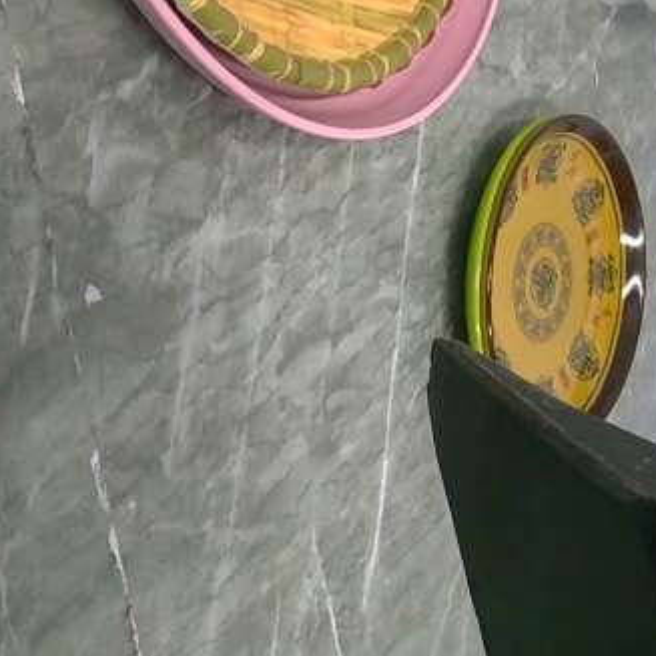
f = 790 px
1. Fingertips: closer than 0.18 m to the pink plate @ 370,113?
Yes.
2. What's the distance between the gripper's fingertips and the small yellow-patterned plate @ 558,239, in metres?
0.275 m.
